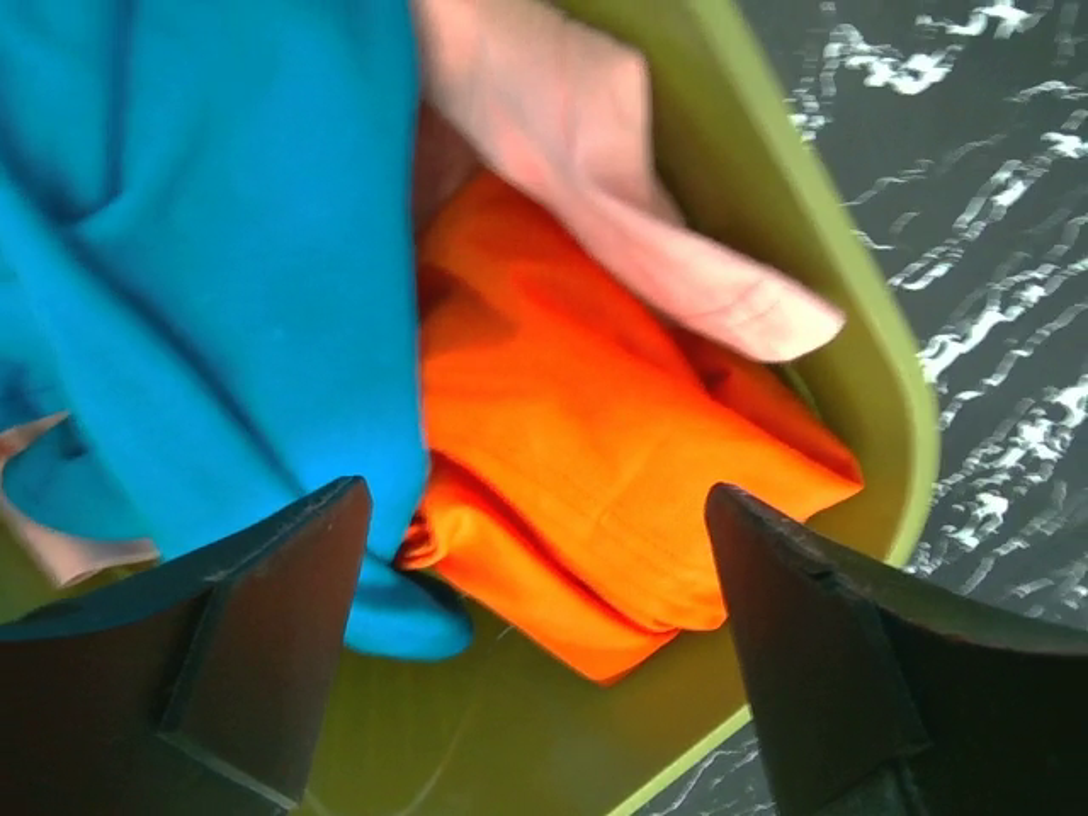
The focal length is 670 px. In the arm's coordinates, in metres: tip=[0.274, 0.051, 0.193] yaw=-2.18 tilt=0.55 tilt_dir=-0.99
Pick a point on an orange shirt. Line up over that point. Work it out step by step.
Orange shirt: pixel (595, 461)
Spot straight below the gripper: (504, 426)
Gap right in the picture ≈ 0.025 m
Gap up in the picture ≈ -0.009 m
Picture right, in the arm's axes = (cos(yaw), sin(yaw)) = (cos(-2.18), sin(-2.18)) = (-0.572, -0.820)
Picture up, in the arm's axes = (-sin(yaw), cos(yaw)) = (0.820, -0.572)
Move = gap right × picture right + gap up × picture up = 0.025 × (-0.572, -0.820) + (-0.009) × (0.820, -0.572) = (-0.022, -0.015) m
New position = tip + move = (0.274, 0.051) + (-0.022, -0.015) = (0.252, 0.036) m
Length of the move = √((-0.022)² + (-0.015)²) = 0.027 m
Lined up to begin with (within 0.02 m)? 0.027 ≥ 0.02, so no
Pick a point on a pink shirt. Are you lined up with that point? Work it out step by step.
Pink shirt: pixel (629, 204)
Spot straight below the gripper: (504, 426)
Gap right in the picture ≈ 0.029 m
Gap up in the picture ≈ 0.062 m
Picture right, in the arm's axes = (cos(yaw), sin(yaw)) = (cos(-2.18), sin(-2.18)) = (-0.572, -0.820)
Picture up, in the arm's axes = (-sin(yaw), cos(yaw)) = (0.820, -0.572)
Move = gap right × picture right + gap up × picture up = 0.029 × (-0.572, -0.820) + 0.062 × (0.820, -0.572) = (0.034, -0.059) m
New position = tip + move = (0.274, 0.051) + (0.034, -0.059) = (0.308, -0.008) m
Length of the move = √(0.034² + (-0.059)²) = 0.068 m
Lined up (within 0.02 m)? 0.068 ≥ 0.02, so no
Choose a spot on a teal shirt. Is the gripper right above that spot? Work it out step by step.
Teal shirt: pixel (206, 255)
Spot straight below the gripper: (504, 426)
Gap right in the picture ≈ -0.072 m
Gap up in the picture ≈ 0.050 m
Picture right, in the arm's axes = (cos(yaw), sin(yaw)) = (cos(-2.18), sin(-2.18)) = (-0.572, -0.820)
Picture up, in the arm's axes = (-sin(yaw), cos(yaw)) = (0.820, -0.572)
Move = gap right × picture right + gap up × picture up = -0.072 × (-0.572, -0.820) + 0.050 × (0.820, -0.572) = (0.082, 0.030) m
New position = tip + move = (0.274, 0.051) + (0.082, 0.030) = (0.356, 0.081) m
Length of the move = √(0.082² + 0.030²) = 0.087 m
Lined up (within 0.02 m)? 0.087 ≥ 0.02, so no
